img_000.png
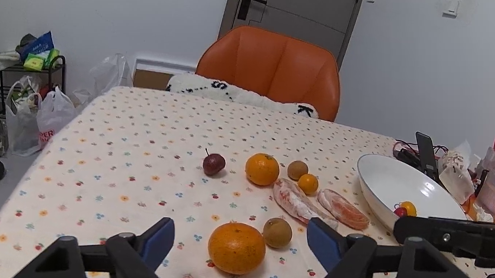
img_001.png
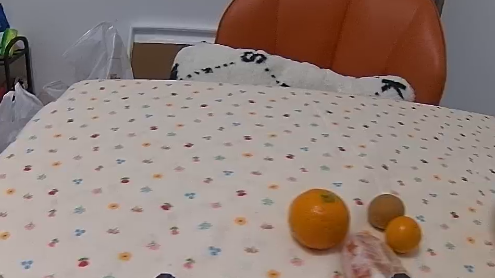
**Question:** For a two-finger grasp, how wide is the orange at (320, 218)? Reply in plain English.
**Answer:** Side to side, the width of the orange at (320, 218) is about 39 millimetres.

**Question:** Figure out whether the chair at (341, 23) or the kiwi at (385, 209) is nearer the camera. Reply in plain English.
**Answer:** Between the kiwi at (385, 209) and the chair at (341, 23), the lens is nearest to the kiwi.

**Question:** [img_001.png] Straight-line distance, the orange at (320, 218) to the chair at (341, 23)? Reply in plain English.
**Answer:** distance from the orange at (320, 218) to the chair at (341, 23) is roughly 671 millimetres

